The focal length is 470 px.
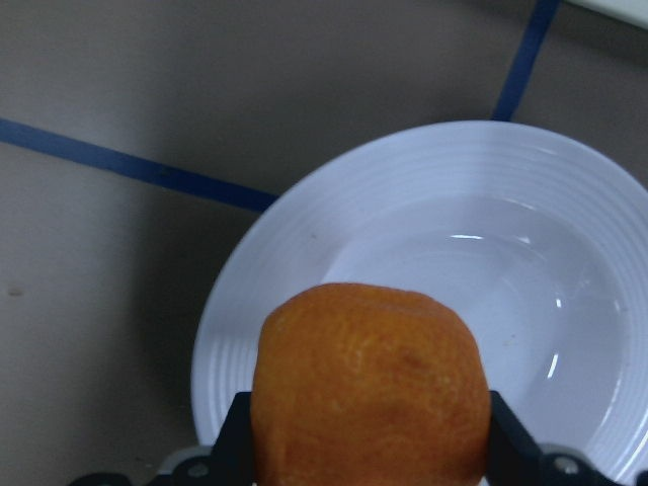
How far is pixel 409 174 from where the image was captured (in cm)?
19.0

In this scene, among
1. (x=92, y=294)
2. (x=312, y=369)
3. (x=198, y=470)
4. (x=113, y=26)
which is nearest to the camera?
(x=198, y=470)

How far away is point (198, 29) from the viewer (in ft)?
0.657

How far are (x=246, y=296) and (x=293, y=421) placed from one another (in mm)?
77

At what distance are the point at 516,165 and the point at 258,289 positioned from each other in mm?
118

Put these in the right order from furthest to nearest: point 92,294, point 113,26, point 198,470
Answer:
point 92,294 → point 113,26 → point 198,470

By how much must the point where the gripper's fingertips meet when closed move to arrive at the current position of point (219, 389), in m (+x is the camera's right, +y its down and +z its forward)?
(-0.058, 0.004, 0.041)

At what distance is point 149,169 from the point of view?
0.692ft

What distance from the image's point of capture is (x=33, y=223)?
213 millimetres

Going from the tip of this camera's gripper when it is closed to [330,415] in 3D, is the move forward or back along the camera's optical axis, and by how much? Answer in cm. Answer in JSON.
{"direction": "back", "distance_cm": 3.4}

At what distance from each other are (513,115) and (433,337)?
0.429ft

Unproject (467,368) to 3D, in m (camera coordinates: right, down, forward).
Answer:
(0.041, 0.036, 0.136)

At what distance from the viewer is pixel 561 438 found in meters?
0.236

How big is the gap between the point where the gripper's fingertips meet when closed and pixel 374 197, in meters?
0.083

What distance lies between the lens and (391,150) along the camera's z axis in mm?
184

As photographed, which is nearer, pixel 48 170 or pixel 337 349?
pixel 337 349

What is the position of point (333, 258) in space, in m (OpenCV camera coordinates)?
(0.003, 0.006, 0.202)

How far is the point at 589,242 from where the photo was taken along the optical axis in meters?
0.206

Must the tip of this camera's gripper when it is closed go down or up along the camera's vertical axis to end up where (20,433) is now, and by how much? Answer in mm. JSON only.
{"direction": "down", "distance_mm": 38}

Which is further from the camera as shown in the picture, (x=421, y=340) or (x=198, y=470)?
(x=421, y=340)

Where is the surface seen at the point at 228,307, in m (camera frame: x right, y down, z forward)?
(-0.040, 0.026, 0.193)

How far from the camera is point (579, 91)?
0.217 meters

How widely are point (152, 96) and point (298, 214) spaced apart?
0.085 m

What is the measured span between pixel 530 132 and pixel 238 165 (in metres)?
0.124

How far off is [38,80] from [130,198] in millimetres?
61

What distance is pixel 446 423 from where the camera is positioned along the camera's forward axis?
0.128 meters

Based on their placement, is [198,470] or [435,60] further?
[435,60]
